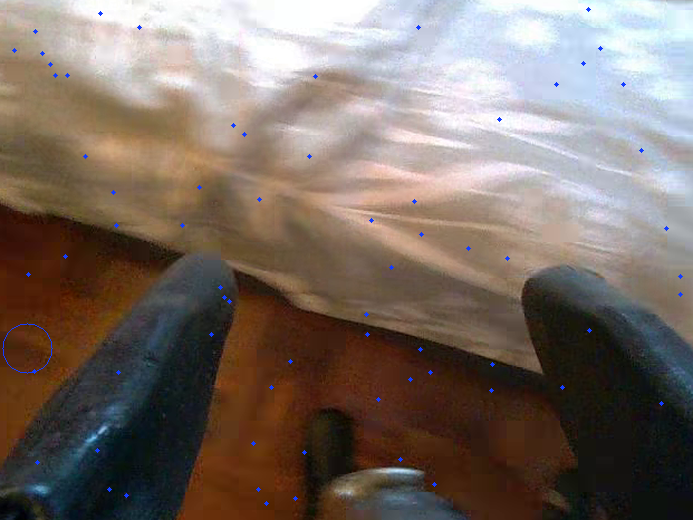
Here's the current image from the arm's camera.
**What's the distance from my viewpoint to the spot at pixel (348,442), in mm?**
635

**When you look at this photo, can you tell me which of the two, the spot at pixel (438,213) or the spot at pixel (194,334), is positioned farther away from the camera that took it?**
spot at pixel (438,213)

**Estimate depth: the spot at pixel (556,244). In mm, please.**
300

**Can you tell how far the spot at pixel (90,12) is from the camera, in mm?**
307

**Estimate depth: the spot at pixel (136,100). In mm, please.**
305

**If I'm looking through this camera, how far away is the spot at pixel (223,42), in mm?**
306

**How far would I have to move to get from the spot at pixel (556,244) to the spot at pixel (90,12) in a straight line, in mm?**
354

